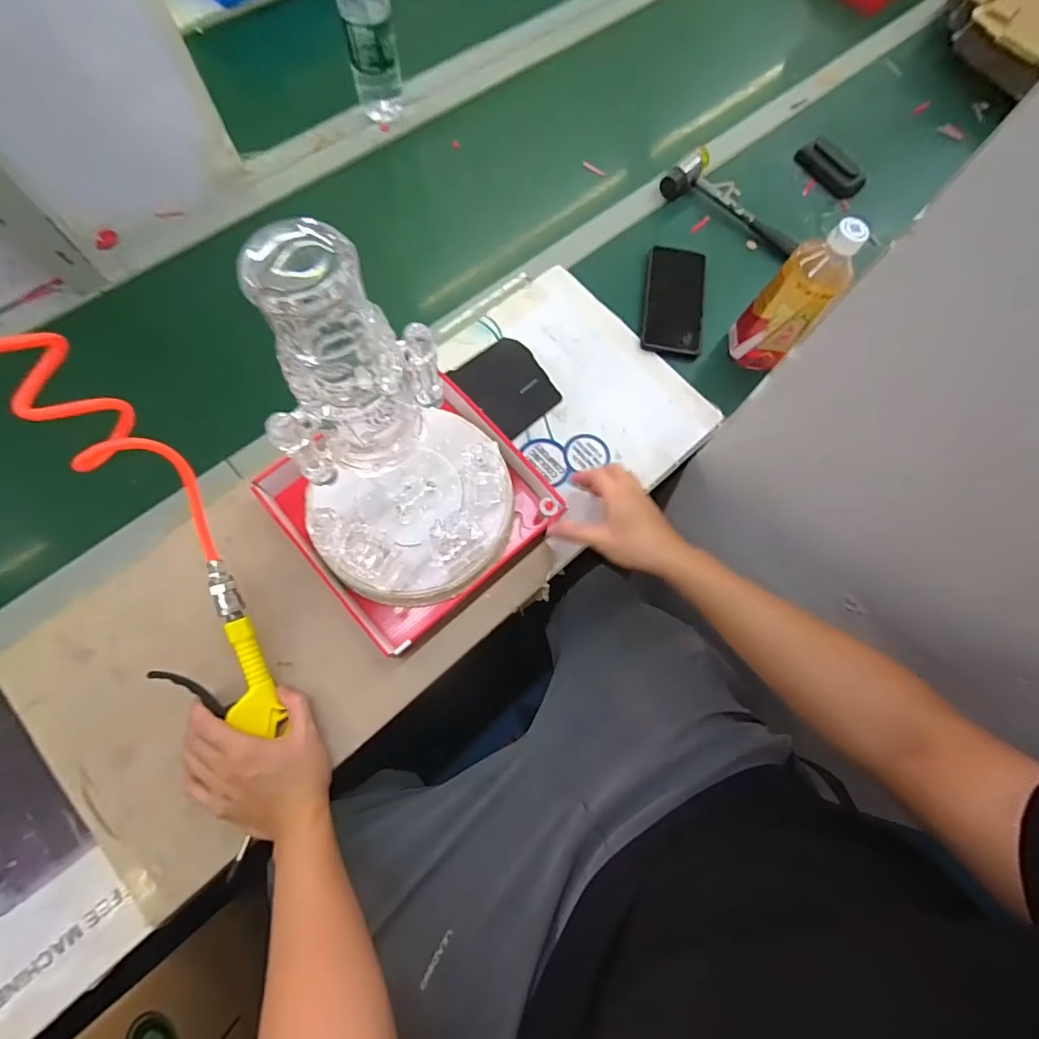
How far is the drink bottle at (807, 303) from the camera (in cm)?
55.8
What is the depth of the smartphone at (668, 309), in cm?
65.7
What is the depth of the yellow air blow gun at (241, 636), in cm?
46.0
